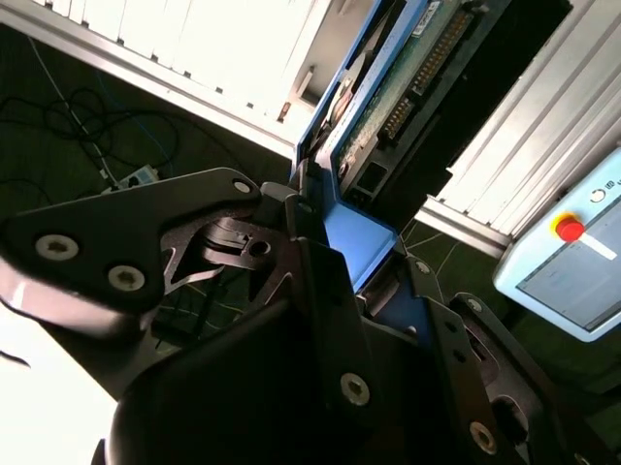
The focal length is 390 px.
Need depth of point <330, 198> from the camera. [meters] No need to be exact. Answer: 0.13 m
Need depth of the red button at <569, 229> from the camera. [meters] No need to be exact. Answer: 0.47 m
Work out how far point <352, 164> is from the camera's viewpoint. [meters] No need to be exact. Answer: 0.14 m
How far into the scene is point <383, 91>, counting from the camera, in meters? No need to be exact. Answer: 0.14 m
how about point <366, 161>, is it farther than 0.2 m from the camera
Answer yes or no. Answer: no
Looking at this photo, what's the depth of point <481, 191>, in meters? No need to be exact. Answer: 0.51 m
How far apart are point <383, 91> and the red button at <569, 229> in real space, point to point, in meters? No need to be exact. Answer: 0.45 m
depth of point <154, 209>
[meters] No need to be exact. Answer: 0.09 m
